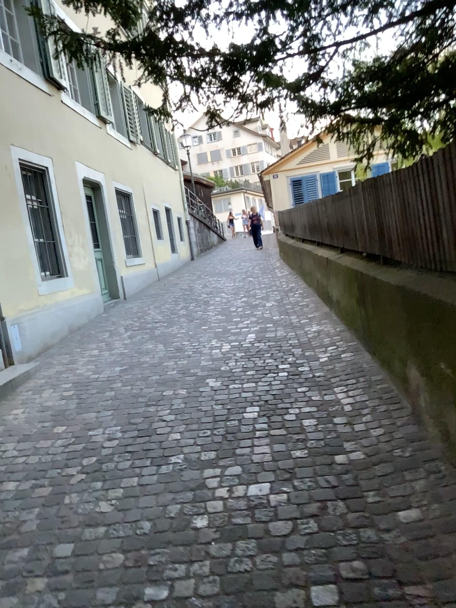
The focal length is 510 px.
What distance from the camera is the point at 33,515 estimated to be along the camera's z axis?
8.00 ft

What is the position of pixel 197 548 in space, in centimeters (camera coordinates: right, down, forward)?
(-12, 102, 206)

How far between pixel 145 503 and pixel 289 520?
2.35ft

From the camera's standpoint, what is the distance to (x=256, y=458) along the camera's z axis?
276cm

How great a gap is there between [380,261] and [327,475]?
1856mm

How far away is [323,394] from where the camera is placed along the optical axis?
11.5 feet

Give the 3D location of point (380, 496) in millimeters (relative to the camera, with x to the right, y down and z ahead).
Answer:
(680, 884, 2250)

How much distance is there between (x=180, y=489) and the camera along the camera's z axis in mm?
2537

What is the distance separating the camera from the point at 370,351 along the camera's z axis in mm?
4074

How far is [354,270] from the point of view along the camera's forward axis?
427 centimetres

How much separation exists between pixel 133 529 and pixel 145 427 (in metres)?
1.12

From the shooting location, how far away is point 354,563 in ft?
6.16

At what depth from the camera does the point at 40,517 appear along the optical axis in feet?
7.91

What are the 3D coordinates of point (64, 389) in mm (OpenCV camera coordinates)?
(-1385, 784, 4309)

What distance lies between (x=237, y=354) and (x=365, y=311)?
1341 millimetres

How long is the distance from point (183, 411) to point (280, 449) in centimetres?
95

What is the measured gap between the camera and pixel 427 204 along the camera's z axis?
267cm

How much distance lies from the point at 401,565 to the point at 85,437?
213cm
